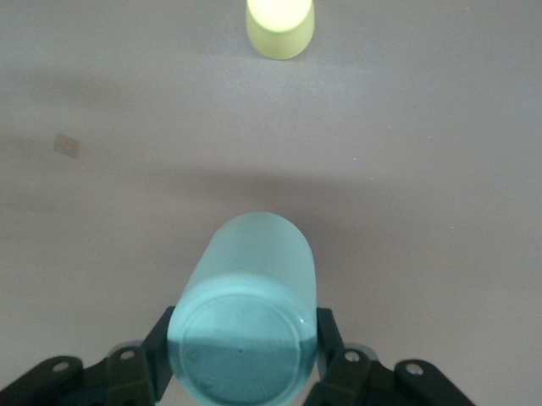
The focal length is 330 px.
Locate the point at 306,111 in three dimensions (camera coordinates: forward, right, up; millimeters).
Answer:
(384, 39, 109)

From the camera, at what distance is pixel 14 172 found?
0.412 meters

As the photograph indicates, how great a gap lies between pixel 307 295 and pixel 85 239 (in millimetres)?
402

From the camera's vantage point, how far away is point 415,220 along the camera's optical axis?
411 millimetres

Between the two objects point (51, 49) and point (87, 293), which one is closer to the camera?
point (51, 49)

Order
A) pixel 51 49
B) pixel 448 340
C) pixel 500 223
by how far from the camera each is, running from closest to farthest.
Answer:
1. pixel 51 49
2. pixel 500 223
3. pixel 448 340

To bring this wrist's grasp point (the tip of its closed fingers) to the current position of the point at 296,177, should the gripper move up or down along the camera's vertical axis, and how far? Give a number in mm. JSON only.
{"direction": "up", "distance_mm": 93}

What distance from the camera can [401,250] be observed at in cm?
42.1

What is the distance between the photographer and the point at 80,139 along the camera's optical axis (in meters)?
0.400

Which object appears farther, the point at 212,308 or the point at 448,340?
the point at 448,340

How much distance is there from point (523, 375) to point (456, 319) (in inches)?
5.36

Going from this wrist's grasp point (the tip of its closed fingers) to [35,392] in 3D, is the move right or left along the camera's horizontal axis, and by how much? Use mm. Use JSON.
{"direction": "left", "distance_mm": 58}

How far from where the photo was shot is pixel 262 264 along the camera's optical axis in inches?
4.91

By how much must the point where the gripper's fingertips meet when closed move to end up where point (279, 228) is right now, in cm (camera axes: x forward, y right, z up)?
(1.1, 1.4, 4.7)

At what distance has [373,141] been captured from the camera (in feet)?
1.278

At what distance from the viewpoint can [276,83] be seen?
37.7cm

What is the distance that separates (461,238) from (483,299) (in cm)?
9.5

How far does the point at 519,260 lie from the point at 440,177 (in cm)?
15.8

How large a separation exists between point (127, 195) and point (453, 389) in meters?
0.404

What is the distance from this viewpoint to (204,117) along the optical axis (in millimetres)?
389

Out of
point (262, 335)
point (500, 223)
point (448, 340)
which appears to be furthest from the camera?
point (448, 340)

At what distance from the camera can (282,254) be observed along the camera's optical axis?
14.1 cm

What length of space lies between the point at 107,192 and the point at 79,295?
6.25 inches

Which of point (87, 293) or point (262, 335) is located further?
point (87, 293)

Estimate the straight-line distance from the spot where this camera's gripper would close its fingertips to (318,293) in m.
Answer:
0.291

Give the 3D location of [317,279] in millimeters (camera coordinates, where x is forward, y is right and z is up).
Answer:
(435, 58, -100)

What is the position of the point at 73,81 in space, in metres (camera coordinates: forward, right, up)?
(0.383, -0.236, 0.145)
